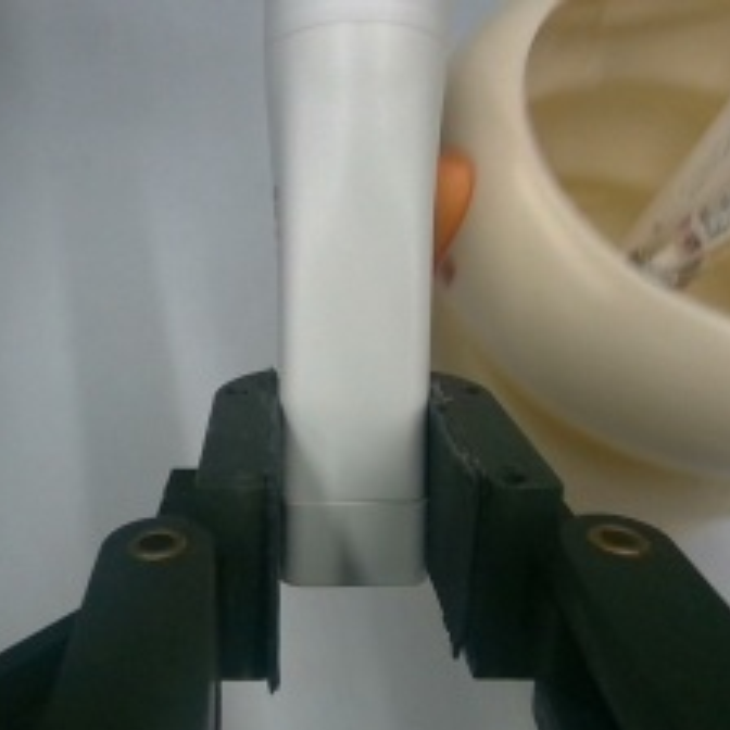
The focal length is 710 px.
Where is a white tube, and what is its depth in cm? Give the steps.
Position in the image: (356, 50)
Endpoints: (285, 291), (428, 291)
Span in the image = 428 - 285 = 143 px
Actual span ~ 1.8 cm
Depth = focal length * actual span / span in the image = 710 * 1.8 / 143 = 8.9 cm
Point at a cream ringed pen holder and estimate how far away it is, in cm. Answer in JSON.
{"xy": [702, 395], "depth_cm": 9.3}
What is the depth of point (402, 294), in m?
0.09
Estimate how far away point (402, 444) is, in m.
0.09
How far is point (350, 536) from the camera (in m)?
0.09
